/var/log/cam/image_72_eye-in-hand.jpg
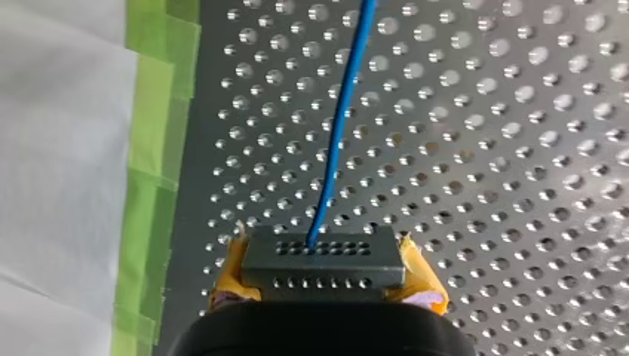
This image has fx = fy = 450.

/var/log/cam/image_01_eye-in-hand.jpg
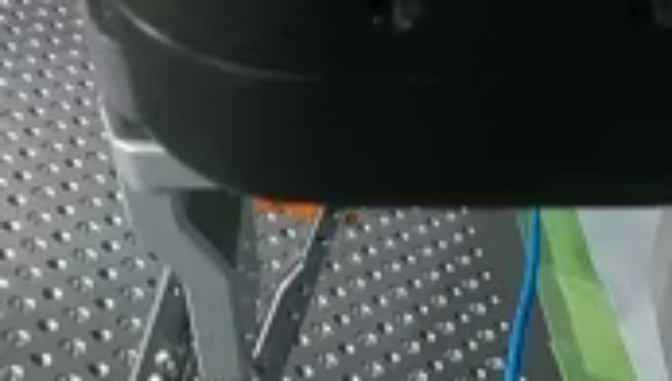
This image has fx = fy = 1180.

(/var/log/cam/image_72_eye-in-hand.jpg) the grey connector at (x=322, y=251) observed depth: 11.8 cm.
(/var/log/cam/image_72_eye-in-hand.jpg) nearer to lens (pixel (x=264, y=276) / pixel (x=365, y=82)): Pixel (x=264, y=276).
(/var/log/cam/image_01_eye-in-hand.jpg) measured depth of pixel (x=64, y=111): 58.0 cm.
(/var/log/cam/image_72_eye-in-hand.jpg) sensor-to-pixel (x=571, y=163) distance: 24.4 cm.
